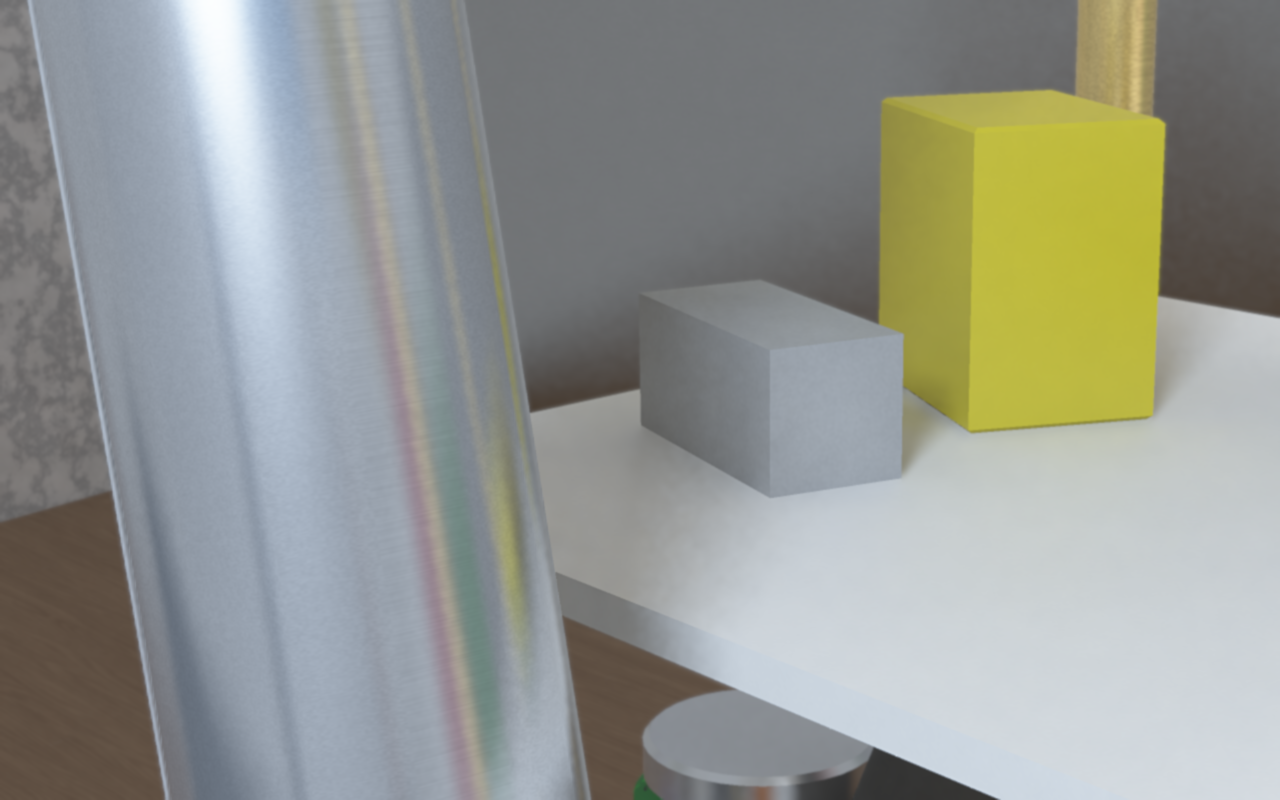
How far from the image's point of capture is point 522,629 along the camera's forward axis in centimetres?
25.0

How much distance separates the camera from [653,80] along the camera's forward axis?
412.5 cm

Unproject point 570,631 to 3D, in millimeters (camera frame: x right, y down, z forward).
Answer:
(-110, 367, 3511)

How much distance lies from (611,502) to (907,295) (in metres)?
0.097

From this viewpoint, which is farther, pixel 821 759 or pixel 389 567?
pixel 821 759

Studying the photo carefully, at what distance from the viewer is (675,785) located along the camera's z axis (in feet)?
2.148

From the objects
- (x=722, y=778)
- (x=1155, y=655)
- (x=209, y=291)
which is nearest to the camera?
(x=209, y=291)

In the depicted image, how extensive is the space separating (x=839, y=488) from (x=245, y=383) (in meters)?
0.174

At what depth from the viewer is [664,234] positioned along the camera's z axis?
4184 millimetres

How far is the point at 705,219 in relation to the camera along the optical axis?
4.113 metres

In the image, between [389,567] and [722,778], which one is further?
[722,778]

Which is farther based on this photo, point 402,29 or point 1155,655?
point 1155,655

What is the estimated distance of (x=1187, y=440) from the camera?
0.417m

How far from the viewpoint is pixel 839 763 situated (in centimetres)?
65.2

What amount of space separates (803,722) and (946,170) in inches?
11.62

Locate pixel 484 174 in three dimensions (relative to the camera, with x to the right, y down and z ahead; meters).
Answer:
(-0.018, -0.026, 0.256)

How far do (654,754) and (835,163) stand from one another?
329.6 centimetres

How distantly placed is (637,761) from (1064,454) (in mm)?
2655

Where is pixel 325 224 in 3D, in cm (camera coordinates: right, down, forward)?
(-3.3, -1.9, 23.5)

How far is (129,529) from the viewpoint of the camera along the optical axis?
24.8 centimetres

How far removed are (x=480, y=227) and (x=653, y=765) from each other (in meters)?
0.434

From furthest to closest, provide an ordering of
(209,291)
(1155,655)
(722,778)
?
(722,778) > (1155,655) > (209,291)

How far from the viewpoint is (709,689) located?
3266 mm
